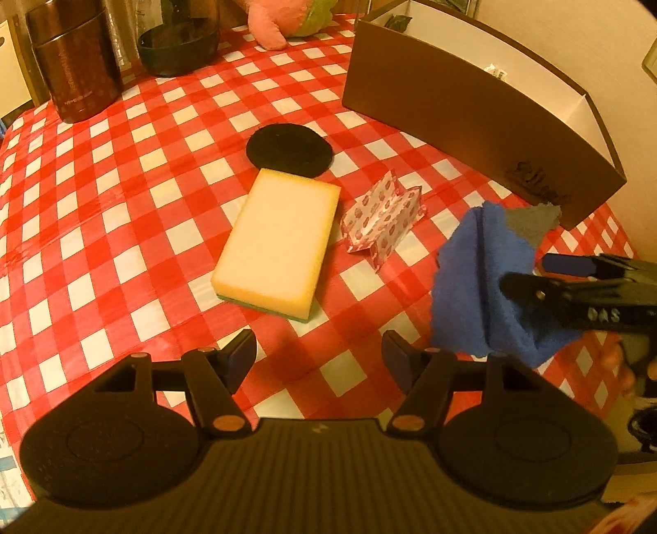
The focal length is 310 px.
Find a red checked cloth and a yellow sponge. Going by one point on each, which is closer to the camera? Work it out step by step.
Red checked cloth: at (122, 206), depth ≈ 24.6 cm
Yellow sponge: at (270, 262), depth ≈ 20.9 cm
Depths: 20.9 < 24.6
Closer to the camera: yellow sponge
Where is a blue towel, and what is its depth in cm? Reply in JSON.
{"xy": [473, 319], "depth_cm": 22.3}
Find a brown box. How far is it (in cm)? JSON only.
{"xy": [532, 130], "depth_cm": 23.4}
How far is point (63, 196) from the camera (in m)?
0.242
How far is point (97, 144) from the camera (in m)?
0.277
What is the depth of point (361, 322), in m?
0.230
